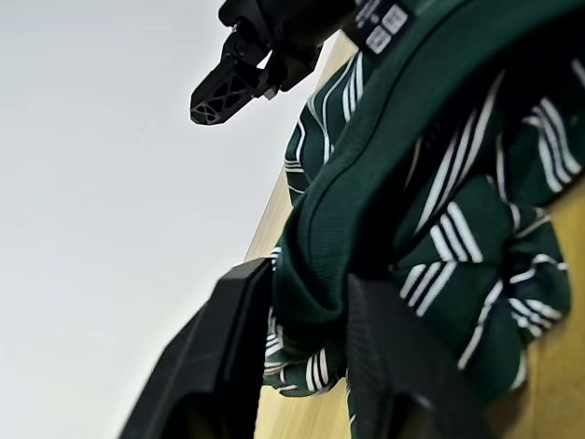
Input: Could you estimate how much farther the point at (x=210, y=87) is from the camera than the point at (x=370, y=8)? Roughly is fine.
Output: About 4 centimeters.
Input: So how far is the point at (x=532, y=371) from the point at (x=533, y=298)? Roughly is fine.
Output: About 2 centimeters.
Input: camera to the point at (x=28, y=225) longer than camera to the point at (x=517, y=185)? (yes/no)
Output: Yes.
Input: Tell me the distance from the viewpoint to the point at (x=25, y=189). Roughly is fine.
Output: About 65 centimeters.
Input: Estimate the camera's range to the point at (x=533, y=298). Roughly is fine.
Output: About 8 centimeters.
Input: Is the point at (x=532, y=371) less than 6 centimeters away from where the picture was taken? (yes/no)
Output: No.
